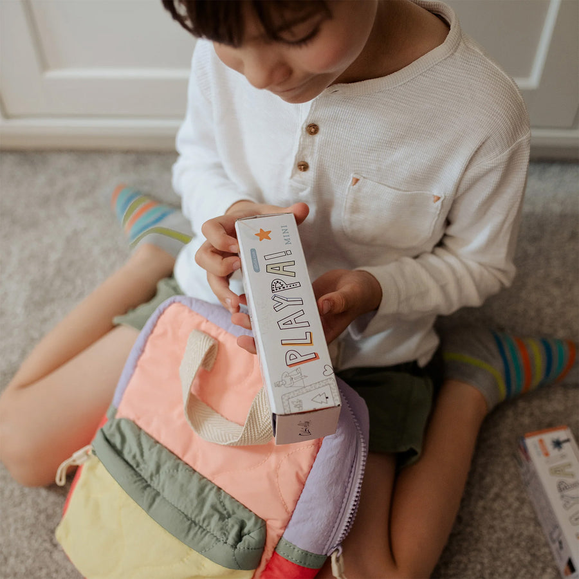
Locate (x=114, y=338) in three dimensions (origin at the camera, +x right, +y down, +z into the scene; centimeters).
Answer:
(-24, 7, 80)

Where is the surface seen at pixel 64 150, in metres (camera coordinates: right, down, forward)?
(-0.44, -0.27, 1.14)

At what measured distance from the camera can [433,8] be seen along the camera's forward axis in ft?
1.81

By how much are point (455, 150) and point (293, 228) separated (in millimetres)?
180

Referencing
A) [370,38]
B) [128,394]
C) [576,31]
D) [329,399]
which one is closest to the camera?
[329,399]

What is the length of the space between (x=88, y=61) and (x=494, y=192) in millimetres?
713

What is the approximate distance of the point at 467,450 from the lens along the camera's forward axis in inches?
29.5

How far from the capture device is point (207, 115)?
27.2 inches

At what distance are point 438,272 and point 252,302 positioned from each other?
27 centimetres

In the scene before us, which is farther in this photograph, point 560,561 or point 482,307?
point 482,307

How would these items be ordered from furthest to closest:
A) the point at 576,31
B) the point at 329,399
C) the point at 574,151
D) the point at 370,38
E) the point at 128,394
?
the point at 574,151 → the point at 576,31 → the point at 128,394 → the point at 370,38 → the point at 329,399

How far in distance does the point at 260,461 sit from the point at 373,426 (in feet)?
0.57

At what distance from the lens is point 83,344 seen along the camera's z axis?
0.83 metres

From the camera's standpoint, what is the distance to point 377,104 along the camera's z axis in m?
0.55

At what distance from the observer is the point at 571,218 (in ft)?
3.34

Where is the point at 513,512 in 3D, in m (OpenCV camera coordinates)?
(0.29, 0.29, 0.77)

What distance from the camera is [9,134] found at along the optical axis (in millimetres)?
1104

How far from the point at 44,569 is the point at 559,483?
2.16 ft

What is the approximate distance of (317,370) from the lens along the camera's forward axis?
0.45 meters

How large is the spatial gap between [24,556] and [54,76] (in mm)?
738

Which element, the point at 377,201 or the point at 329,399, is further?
the point at 377,201

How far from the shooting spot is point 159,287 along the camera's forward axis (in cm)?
84

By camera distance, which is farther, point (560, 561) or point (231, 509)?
point (560, 561)
